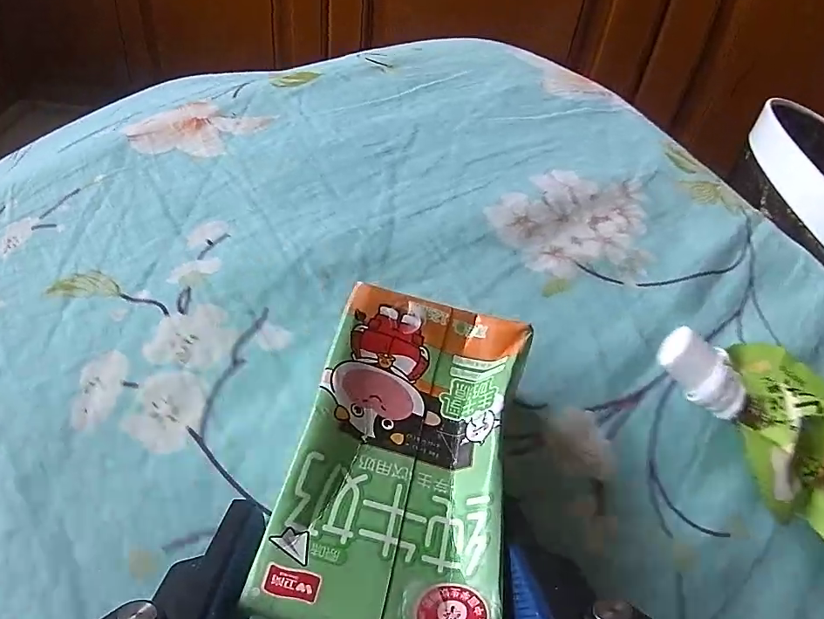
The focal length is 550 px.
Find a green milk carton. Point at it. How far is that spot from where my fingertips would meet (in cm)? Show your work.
Where the fingertips would meet: pixel (373, 501), depth ≈ 13.1 cm
Green milk carton: pixel (398, 492), depth ≈ 9.7 cm
Ahead = object depth - fingertip depth = 9.7 - 13.1 = -3.4 cm
Right of the fingertips ≈ 0.4 cm
Down from the fingertips ≈ -1.1 cm
Distance = √(ahead² + right² + down²) = √((-3.4)² + 0.4² + (-1.1)²) = 3.6 cm
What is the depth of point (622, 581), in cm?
10.5
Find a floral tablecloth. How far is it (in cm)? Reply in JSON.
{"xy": [18, 388], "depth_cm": 12.4}
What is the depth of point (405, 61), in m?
0.23
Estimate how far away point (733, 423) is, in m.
0.13
